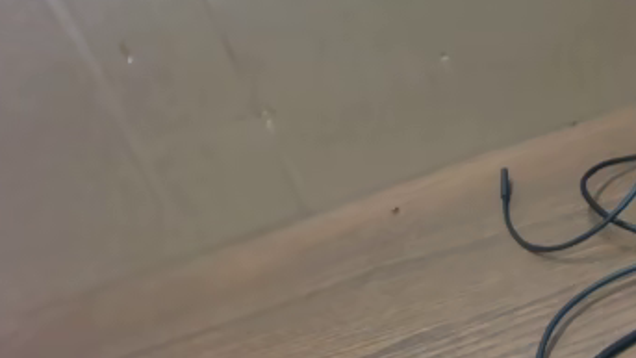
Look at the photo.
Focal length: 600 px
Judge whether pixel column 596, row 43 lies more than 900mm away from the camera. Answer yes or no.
no
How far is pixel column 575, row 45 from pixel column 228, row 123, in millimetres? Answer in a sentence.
My estimate is 361mm.
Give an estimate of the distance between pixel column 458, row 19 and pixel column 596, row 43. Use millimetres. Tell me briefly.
About 137mm apart.
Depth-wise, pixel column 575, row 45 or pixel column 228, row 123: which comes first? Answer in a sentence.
Pixel column 575, row 45 is in front.
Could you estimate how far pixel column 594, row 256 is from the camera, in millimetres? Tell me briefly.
Close to 390mm.
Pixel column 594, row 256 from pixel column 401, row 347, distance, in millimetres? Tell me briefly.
approx 147mm
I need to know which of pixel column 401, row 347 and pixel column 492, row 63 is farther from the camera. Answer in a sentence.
Pixel column 492, row 63 is further.
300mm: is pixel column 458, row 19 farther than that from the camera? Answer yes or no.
yes
